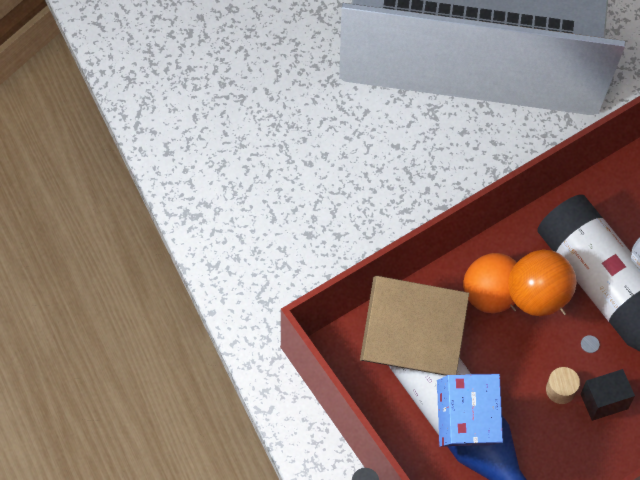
the spot at pixel (525, 154) depth value = 2.33 m.
measured depth of the cylinder located at (562, 385) = 2.15 m.
camera range to the laptop located at (484, 50) = 2.21 m.
the block located at (607, 394) depth estimate = 2.13 m.
the spot at pixel (535, 411) distance to camera = 2.16 m.
